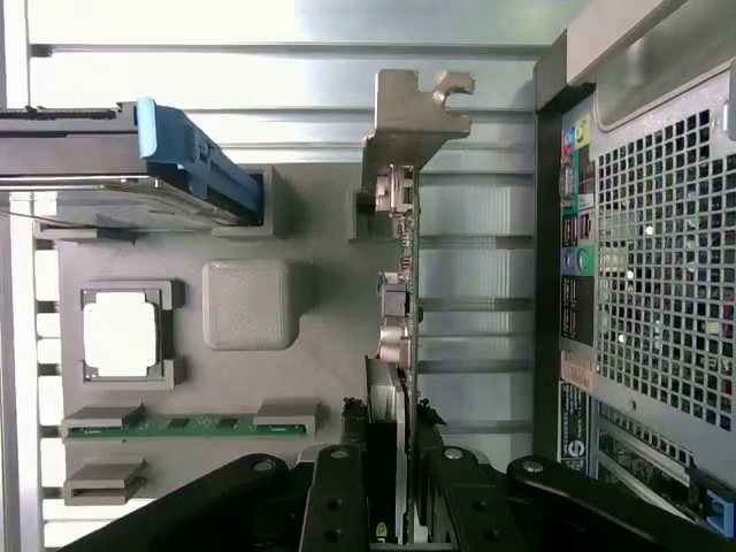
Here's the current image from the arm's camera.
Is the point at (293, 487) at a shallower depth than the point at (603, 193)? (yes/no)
Yes
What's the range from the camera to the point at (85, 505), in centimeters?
26.0 cm
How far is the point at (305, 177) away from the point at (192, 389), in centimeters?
14.9 cm
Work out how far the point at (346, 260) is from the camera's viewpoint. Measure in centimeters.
28.2 cm
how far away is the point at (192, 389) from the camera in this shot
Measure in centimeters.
28.2 cm
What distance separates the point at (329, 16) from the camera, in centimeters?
28.2 cm
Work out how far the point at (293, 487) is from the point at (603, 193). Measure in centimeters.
20.7 cm
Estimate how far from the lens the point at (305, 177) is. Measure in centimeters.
27.9 cm
